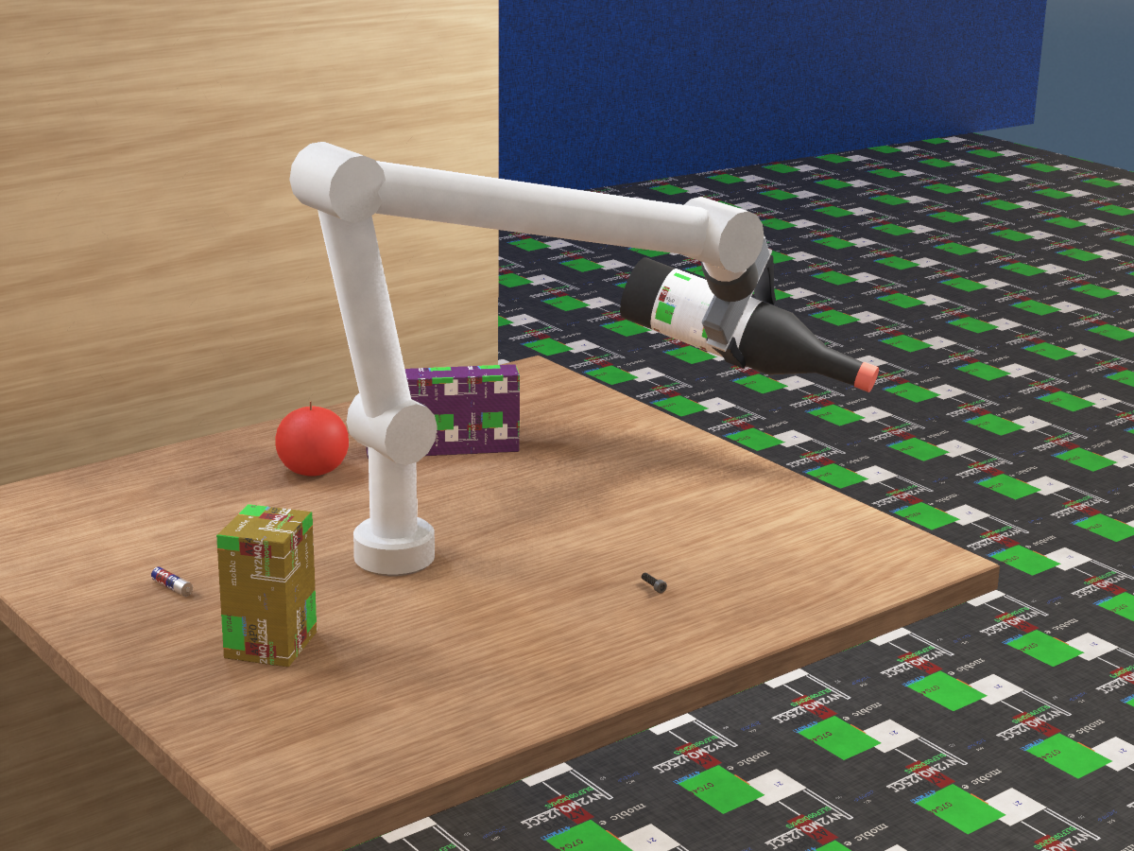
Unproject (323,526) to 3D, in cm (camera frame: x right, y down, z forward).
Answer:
(-25.7, 10.6, 200.6)

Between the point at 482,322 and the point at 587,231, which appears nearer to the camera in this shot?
the point at 587,231

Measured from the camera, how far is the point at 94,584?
73.64 inches

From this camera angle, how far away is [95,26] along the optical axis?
2114mm

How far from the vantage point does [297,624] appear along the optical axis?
1.73 m

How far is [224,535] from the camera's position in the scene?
5.537 ft

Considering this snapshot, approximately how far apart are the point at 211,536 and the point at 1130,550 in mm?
2199

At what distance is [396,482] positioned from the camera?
1.88m

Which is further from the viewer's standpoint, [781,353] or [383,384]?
[781,353]

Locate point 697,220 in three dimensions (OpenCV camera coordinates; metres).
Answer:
(0.128, -0.201, 1.863)

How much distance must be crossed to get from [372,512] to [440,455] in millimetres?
302

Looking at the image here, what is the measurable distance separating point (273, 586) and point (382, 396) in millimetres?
237

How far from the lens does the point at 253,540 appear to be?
1.68m

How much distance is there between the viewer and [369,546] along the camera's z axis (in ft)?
6.20

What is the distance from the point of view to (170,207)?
223.8cm

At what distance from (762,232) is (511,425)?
0.44 metres

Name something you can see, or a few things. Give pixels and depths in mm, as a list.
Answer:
- battery (172,581): 1852 mm
- box (266,584): 1695 mm
